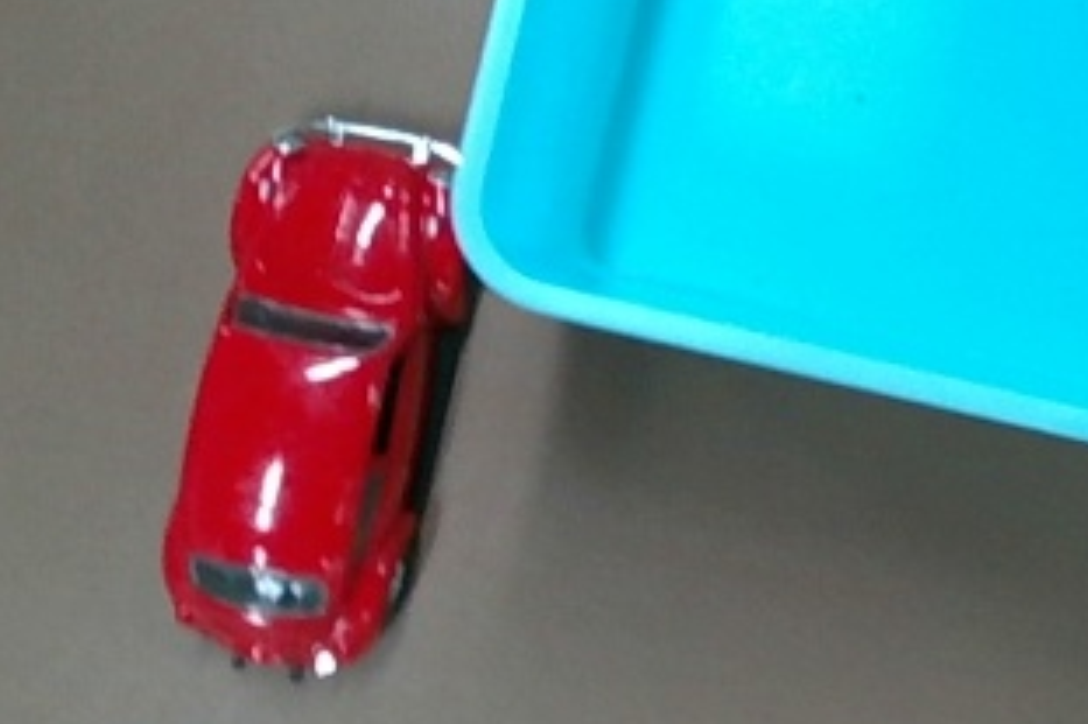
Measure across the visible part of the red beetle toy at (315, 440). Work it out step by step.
True span ≈ 11.2 cm
Edges: (269, 664), (380, 126)
Apparent span = √((380 - 269)² + (664 - 126)²) = 549 px
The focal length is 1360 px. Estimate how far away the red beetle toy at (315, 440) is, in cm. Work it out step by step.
Distance from the camera = focal length · true span / apparent span = 1360 · 11.2 / 549 = 27.7 cm
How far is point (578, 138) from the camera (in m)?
0.256
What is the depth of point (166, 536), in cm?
26.7
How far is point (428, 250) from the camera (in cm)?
26.7
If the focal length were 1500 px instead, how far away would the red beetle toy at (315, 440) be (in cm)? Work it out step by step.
Distance from the camera = focal length · true span / apparent span = 1500 · 11.2 / 549 = 30.6 cm
